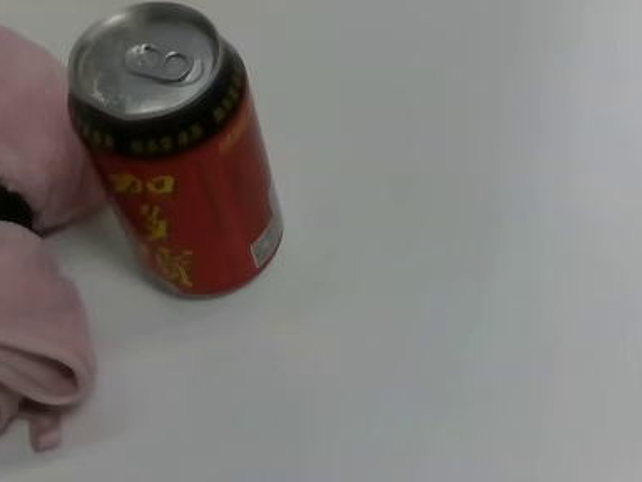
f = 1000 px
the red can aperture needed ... 5 cm.
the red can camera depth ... 32 cm.
